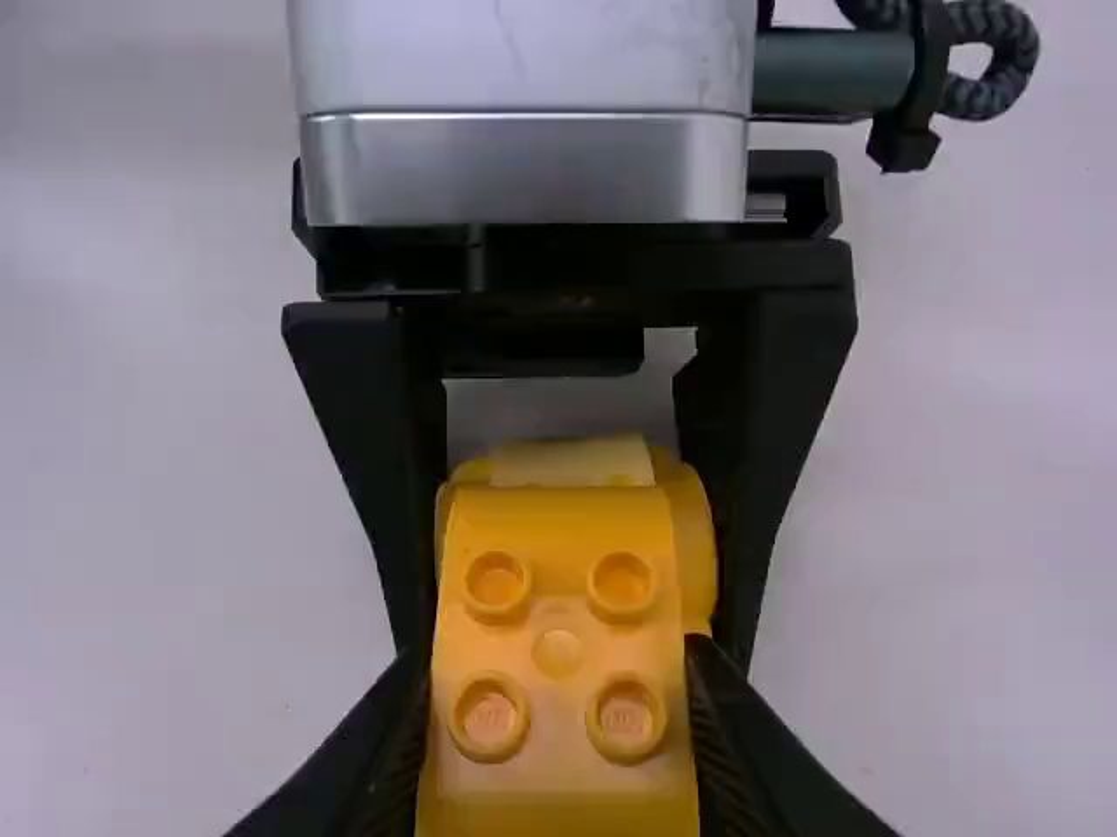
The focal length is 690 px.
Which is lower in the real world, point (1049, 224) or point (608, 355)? Point (1049, 224)
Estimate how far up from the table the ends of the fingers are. 5.8 centimeters
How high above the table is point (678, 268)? 7.4 centimeters
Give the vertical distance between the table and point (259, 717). 0.0 centimeters
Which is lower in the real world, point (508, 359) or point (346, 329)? Point (508, 359)
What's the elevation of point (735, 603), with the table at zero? 2.8 centimeters
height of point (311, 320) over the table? 7.2 centimeters
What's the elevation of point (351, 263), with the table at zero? 7.4 centimeters
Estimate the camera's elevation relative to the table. 15.6 centimeters
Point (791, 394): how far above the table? 5.9 centimeters
